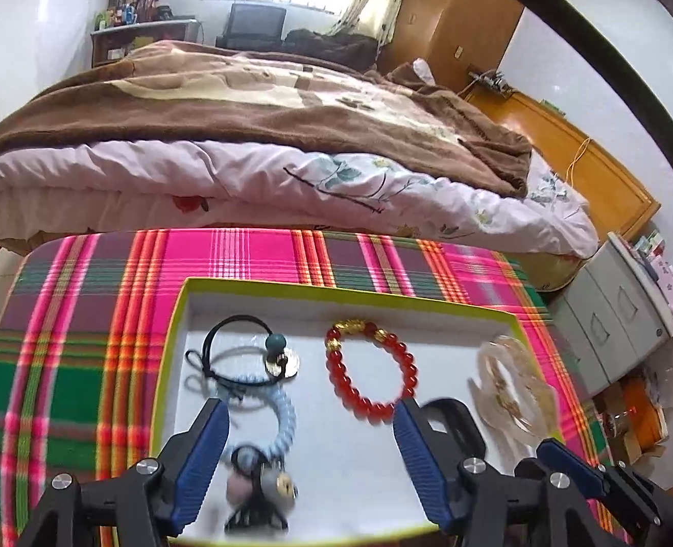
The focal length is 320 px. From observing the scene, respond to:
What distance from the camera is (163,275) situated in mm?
214

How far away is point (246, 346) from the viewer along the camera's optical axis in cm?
19.3

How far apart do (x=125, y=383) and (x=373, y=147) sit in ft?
2.145

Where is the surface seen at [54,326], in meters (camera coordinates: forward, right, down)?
(0.153, -0.198, 0.028)

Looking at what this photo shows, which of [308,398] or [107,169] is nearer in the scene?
[308,398]

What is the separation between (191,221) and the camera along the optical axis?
50.3 cm

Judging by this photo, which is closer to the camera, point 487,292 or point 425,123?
point 487,292

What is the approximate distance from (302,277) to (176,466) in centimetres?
19.6

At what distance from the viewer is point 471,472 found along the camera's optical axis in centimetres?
6.7

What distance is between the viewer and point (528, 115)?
4.614ft

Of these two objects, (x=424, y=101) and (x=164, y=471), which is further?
(x=424, y=101)

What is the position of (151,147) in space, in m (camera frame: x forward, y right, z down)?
(0.429, -0.298, -0.222)

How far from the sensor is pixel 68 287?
0.177m

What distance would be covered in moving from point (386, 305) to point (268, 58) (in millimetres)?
1680

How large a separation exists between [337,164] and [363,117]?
0.393 meters

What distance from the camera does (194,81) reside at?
25.96 inches

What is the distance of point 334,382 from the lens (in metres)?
0.192
